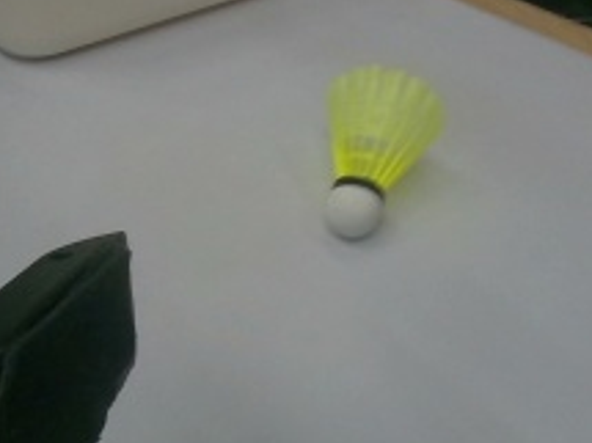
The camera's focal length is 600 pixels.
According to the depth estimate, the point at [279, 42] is 43.8 centimeters from the camera.
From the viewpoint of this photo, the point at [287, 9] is 47.9 centimeters away.
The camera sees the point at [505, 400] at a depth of 23.1 centimeters.
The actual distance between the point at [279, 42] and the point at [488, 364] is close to 28.7 centimeters.
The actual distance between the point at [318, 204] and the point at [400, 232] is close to 4.5 centimeters.
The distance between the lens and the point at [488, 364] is 24.3 centimeters.
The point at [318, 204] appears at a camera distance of 31.2 centimeters.
